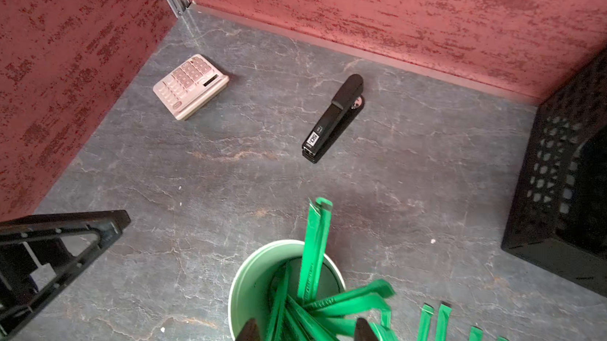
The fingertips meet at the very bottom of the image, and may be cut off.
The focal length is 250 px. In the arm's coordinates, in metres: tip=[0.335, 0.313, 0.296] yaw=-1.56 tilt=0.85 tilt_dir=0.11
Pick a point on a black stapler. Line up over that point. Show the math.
Black stapler: at (346, 106)
Spot straight below the gripper: (326, 315)
Error right in the picture ~ 0.032 m
Error up in the picture ~ 0.285 m
Picture right, in the arm's axes = (cos(yaw), sin(yaw)) = (cos(-1.56), sin(-1.56)) = (0.011, -1.000)
Picture up, in the arm's axes = (-sin(yaw), cos(yaw)) = (1.000, 0.011)
Move = error right * picture right + error up * picture up = 0.032 * (0.011, -1.000) + 0.285 * (1.000, 0.011) = (0.285, -0.029) m
Goal = tip + move = (0.335, 0.313) + (0.285, -0.029) = (0.620, 0.284) m
Length of the move = sqrt(0.285**2 + (-0.029)**2) = 0.286 m
Lined up already (within 0.02 m)? 0.286 >= 0.02, so no
